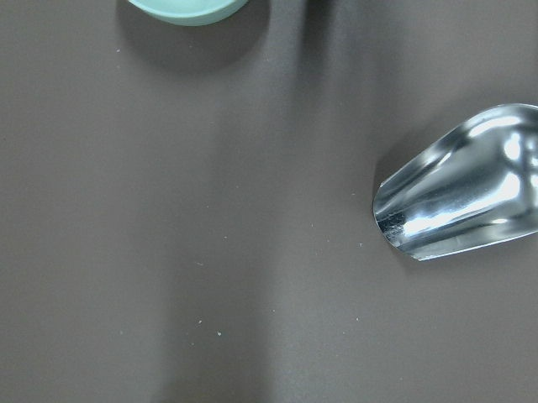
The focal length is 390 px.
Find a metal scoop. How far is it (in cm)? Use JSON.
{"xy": [466, 195], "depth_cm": 29.7}
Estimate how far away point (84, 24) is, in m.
0.340
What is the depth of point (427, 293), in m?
0.322
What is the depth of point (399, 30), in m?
0.323
